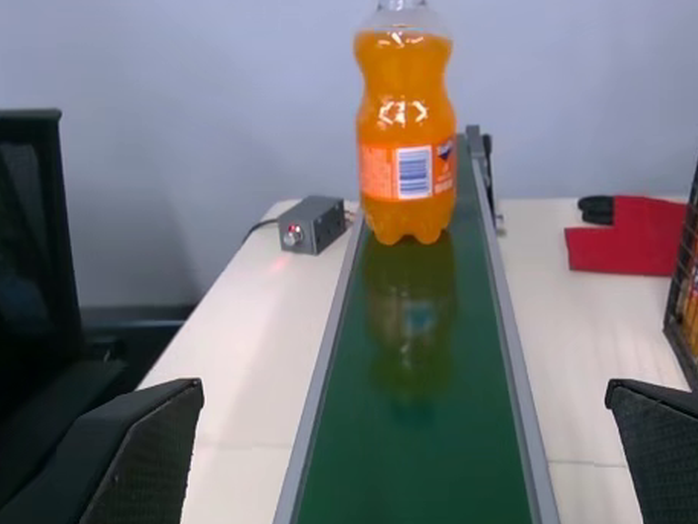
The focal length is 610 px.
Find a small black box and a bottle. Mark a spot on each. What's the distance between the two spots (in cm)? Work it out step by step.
Small black box: pixel (312, 223), depth ≈ 59.7 cm
Bottle: pixel (405, 122), depth ≈ 36.8 cm
Offset across the image ≈ 7.2 cm
Depth offset = 59.7 - 36.8 = 22.9 cm
Distance = √(offset across the image² + depth offset²) = √(7.2² + 22.9²) = 24.0 cm
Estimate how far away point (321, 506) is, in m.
0.209
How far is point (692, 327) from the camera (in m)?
0.394
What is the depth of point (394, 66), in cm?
35.9
